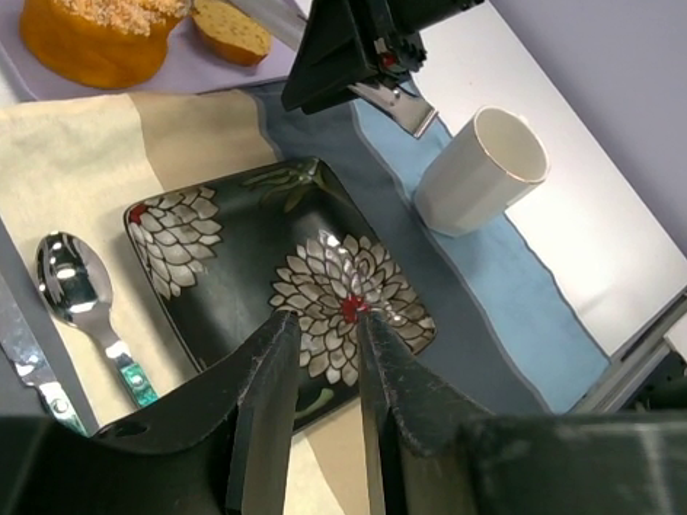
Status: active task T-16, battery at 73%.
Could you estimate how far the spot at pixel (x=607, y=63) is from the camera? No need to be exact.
0.78 m from the camera.
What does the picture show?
It shows a table set with a dark flower-patterned plate, a spoon, a knife and a white mug, with bread-like food on a purple tray and black grippers in view.
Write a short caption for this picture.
A robot gripper hovers over a place setting with a floral plate, cutlery and a mug.
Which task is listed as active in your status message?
Task T-16
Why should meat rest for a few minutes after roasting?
Resting helps the meat hold on to its juices when it is cut.
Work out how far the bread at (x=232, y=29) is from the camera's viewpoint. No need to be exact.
Approximately 0.52 m.
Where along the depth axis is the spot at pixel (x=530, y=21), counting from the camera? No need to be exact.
It's about 0.84 m away.
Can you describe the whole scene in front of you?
A dark square plate with white flower designs sits on a cloth patterned in cream, tan, grey and blue. A spoon and a knife with green-patterned handles lie to its left, and a white mug stands to its right. At the top there is an orange-brown bread-like food with a crumbly topping on a purple tray, and a black gripper holding a metal utensil reaches in nearby.
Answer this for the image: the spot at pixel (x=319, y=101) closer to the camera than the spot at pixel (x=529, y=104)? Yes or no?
Yes
